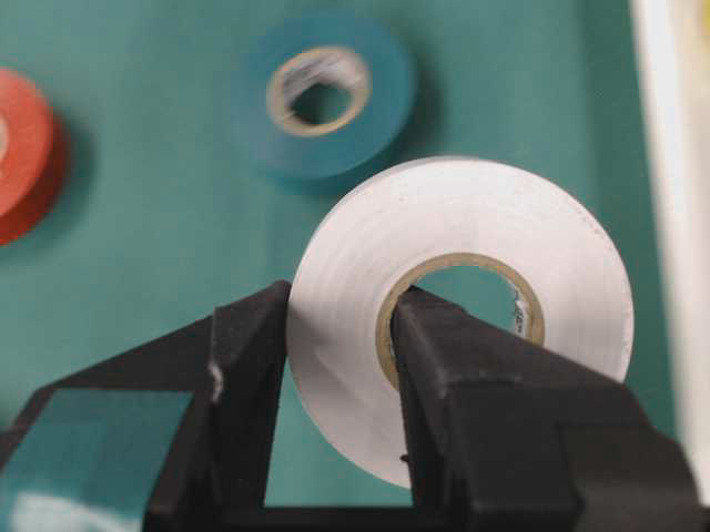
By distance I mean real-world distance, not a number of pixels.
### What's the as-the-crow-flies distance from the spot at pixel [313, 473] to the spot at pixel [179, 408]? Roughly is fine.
About 0.18 m apart.

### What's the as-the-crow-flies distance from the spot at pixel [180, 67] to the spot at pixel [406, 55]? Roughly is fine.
About 0.10 m apart.

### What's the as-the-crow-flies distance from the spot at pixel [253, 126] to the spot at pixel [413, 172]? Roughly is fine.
About 0.14 m apart.

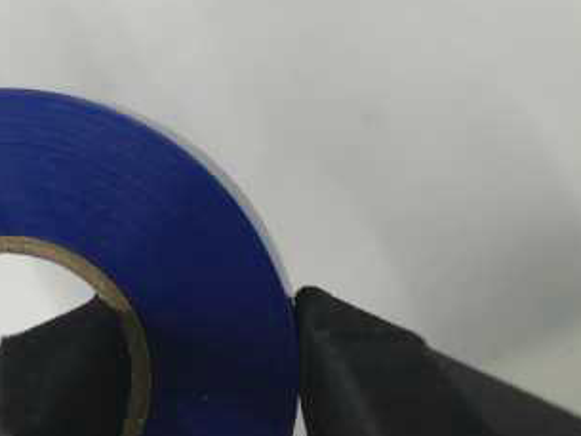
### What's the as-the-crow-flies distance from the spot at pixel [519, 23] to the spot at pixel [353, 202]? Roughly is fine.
About 0.05 m apart.

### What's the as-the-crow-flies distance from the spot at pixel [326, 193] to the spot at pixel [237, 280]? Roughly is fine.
About 0.10 m apart.

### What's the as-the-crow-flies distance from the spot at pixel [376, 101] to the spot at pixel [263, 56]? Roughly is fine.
About 0.02 m apart.

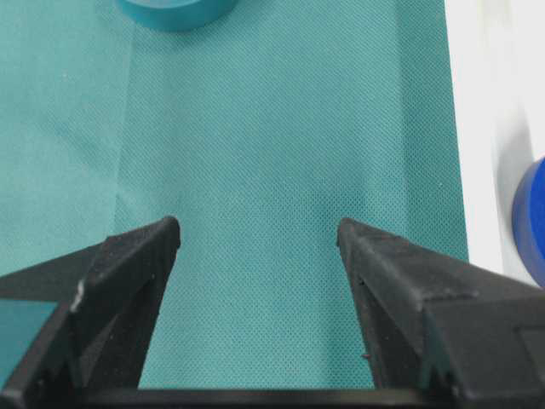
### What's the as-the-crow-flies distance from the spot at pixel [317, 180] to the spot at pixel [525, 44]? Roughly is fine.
About 0.11 m apart.

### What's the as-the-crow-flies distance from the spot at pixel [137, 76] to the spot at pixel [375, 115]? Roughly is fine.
About 0.11 m apart.

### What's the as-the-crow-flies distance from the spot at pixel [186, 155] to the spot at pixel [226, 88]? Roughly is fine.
About 0.04 m apart.

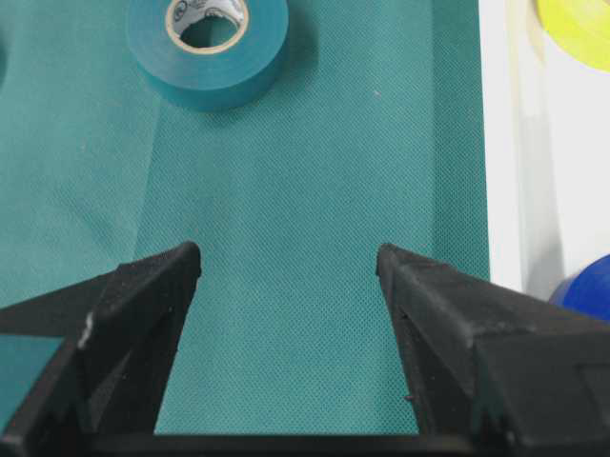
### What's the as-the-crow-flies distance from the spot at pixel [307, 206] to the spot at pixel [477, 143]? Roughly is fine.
About 0.08 m apart.

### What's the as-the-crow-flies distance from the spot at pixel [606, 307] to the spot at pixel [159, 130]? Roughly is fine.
About 0.20 m apart.

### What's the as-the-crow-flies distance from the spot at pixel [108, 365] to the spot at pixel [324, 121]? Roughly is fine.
About 0.20 m apart.

